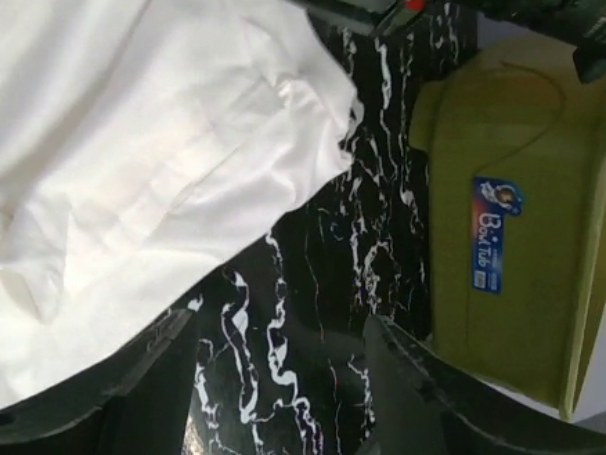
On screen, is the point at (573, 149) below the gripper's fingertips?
no
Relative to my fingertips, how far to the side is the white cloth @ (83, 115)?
left: 9.0 cm
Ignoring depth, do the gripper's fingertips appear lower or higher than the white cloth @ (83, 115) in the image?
lower
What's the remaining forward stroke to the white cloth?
12.1 cm
